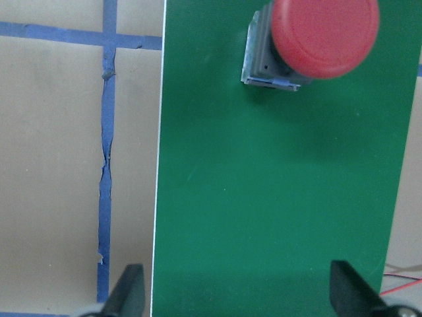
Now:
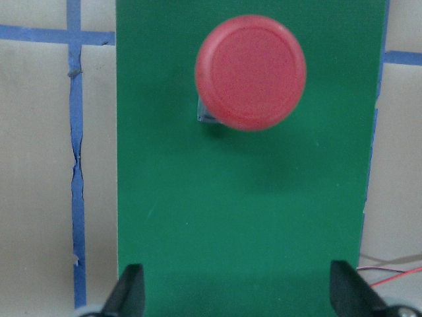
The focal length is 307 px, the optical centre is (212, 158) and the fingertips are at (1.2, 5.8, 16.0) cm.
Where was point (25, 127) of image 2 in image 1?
[56, 126]
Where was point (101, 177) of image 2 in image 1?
[129, 178]
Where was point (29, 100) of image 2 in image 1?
[61, 99]
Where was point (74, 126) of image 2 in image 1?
[105, 127]
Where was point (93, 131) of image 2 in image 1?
[124, 133]
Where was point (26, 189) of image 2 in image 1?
[54, 187]
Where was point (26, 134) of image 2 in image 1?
[57, 133]
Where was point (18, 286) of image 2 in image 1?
[41, 282]
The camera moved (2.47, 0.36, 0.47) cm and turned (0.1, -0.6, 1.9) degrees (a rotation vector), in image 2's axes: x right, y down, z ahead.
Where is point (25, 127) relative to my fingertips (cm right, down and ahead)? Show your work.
Match in image 1: (56, 126)
Lens distortion: small
Without the rotation = (56, 126) rotated by (-0.1, 0.6, -1.9) degrees = (59, 132)
Disparity in x = 59 − 25 = 34 px
Pixels from centre = 59 − 212 = -153 px
Depth = (focal length × move right − pixels from centre × move ahead) / disparity = (307 × 2.47 − (-153) × 0.47) / 34 = (758.29 − (-71.91)) / 34 = 830.2 / 34 = 24.4 cm
Right of the camera = (x − centre x) × depth / focal length = (25 − 212) × 24.4 / 307 = -14.9 cm
Down from the camera = (y − centre y) × depth / focal length = (127 − 158) × 24.4 / 307 = -2.5 cm
From the fingertips = (right, down, depth) − fingertips = (-14.9, -2.5, 24.4) − (1.2, 5.8, 16.0) = (-16.1, -8.3, 8.4) cm
Between the fingers? no
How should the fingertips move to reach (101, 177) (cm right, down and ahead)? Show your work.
Match in image 1: (129, 178)
Lens distortion: small
Without the rotation = (129, 178) rotated by (-0.1, 0.6, -1.9) degrees = (133, 181)
Disparity in x = 133 − 101 = 32 px
Pixels from centre = 133 − 212 = -79 px
Depth = (focal length × move right − pixels from centre × move ahead) / disparity = (307 × 2.47 − (-79) × 0.47) / 32 = (758.29 − (-37.13)) / 32 = 795.42 / 32 = 24.9 cm
Right of the camera = (x − centre x) × depth / focal length = (101 − 212) × 24.9 / 307 = -9.0 cm
Down from the camera = (y − centre y) × depth / focal length = (177 − 158) × 24.9 / 307 = 1.5 cm
From the fingertips = (right, down, depth) − fingertips = (-9.0, 1.5, 24.9) − (1.2, 5.8, 16.0) = (-10.2, -4.3, 8.9) cm
Between the fingers? no
